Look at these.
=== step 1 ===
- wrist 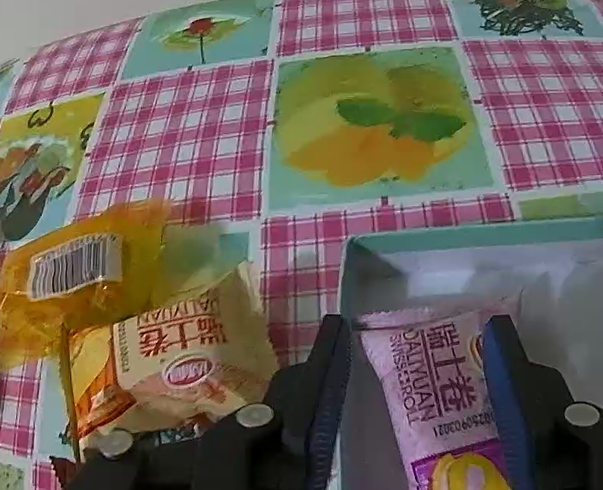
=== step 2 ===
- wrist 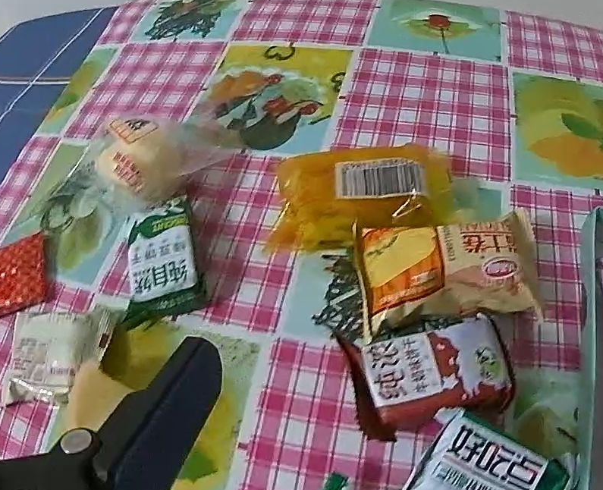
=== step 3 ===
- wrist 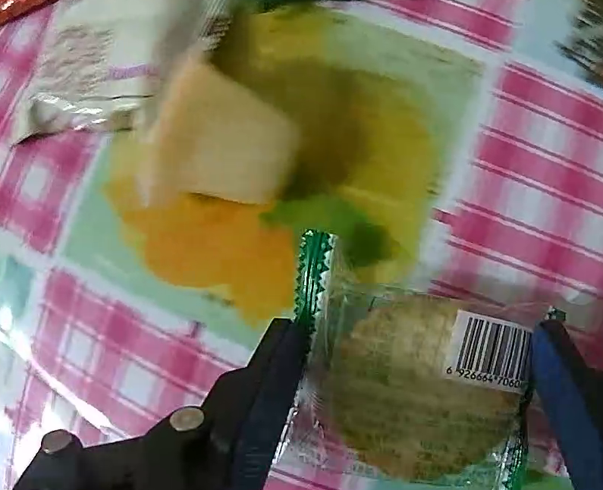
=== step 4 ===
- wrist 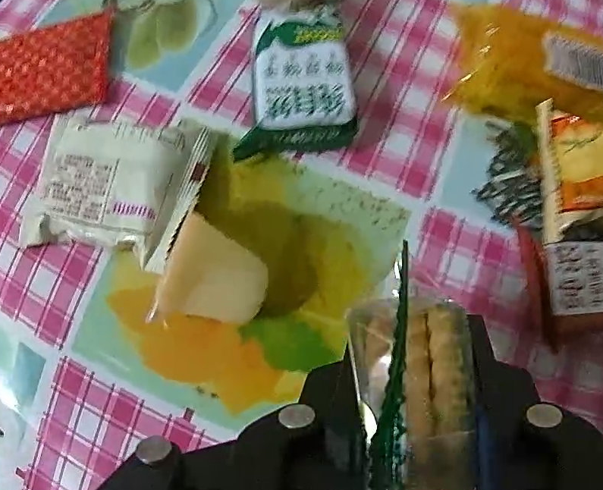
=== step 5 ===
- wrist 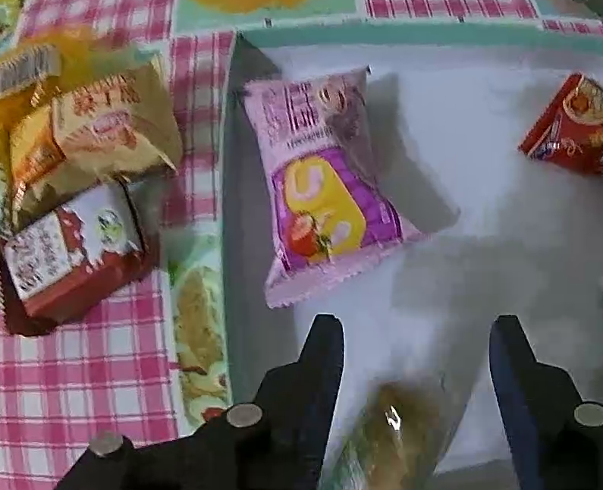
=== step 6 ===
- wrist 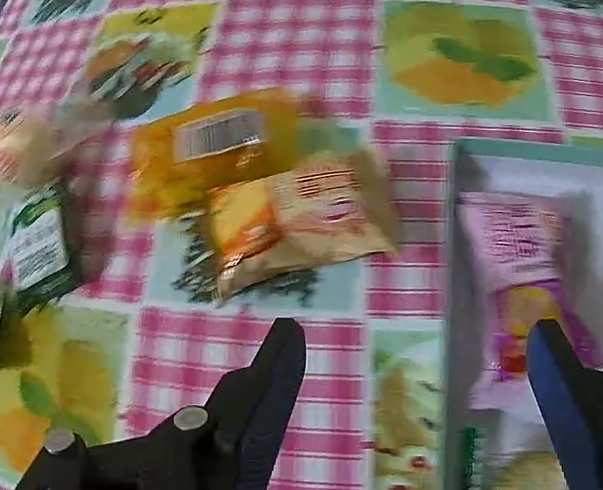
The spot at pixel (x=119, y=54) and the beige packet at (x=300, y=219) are 240 mm apart.
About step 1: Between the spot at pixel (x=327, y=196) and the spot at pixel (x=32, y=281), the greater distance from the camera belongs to the spot at pixel (x=327, y=196).
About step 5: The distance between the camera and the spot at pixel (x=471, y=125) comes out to 226 mm.
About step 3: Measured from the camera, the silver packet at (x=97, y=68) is 137 mm away.
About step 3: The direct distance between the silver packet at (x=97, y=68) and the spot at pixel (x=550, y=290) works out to 163 mm.
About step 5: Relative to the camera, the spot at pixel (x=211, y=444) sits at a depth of 75 mm.
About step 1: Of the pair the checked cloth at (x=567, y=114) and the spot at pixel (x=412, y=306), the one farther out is the checked cloth at (x=567, y=114).
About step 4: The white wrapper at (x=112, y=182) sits 178 mm from the camera.
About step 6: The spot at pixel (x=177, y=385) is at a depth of 225 mm.
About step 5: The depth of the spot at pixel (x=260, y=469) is 73 mm.
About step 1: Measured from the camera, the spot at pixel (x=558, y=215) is 198 mm away.
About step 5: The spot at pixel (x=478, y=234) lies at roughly 203 mm from the camera.
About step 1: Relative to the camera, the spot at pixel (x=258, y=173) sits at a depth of 243 mm.
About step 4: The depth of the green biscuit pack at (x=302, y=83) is 183 mm.
